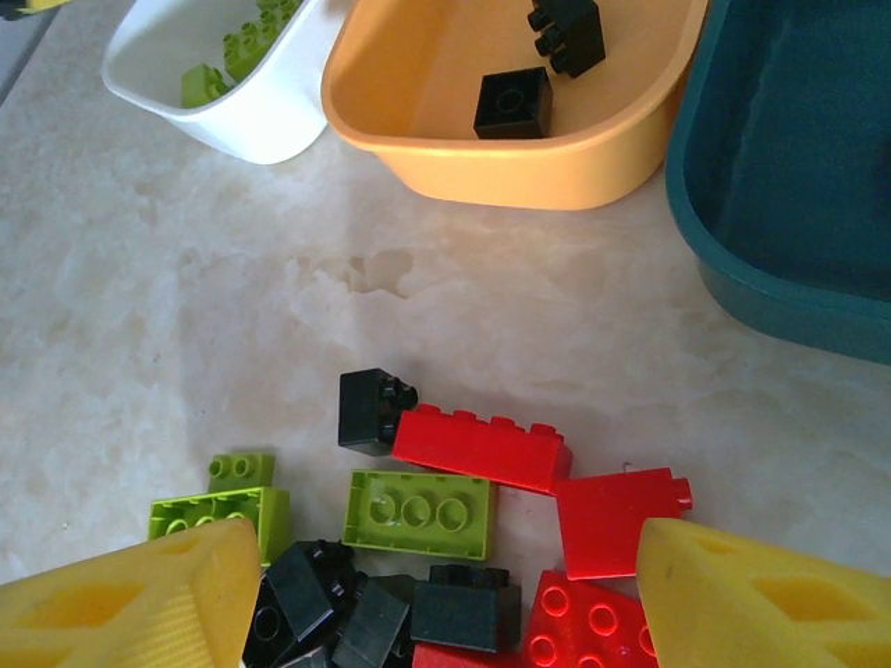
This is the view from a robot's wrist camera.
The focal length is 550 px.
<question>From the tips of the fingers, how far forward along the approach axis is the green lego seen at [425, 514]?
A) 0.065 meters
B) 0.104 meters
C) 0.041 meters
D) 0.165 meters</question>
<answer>B) 0.104 meters</answer>
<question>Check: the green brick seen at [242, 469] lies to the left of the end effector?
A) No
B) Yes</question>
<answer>B) Yes</answer>
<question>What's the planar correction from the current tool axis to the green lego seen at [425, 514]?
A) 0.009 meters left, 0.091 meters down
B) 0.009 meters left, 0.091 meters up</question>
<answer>A) 0.009 meters left, 0.091 meters down</answer>
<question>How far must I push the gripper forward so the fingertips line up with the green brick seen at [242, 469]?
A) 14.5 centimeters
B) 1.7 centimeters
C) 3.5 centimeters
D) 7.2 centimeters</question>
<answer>A) 14.5 centimeters</answer>
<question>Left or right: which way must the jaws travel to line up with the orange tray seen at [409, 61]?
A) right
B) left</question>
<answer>B) left</answer>
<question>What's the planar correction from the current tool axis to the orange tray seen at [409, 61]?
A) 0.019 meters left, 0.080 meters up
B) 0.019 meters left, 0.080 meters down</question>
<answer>A) 0.019 meters left, 0.080 meters up</answer>
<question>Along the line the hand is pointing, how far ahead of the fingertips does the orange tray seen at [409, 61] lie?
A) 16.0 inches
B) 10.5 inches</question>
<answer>B) 10.5 inches</answer>
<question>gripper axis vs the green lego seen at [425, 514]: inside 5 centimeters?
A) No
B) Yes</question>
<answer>A) No</answer>
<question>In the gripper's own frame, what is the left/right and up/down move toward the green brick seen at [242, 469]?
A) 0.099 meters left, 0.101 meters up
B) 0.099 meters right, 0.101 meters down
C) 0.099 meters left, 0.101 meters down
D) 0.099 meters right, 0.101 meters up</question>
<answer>C) 0.099 meters left, 0.101 meters down</answer>
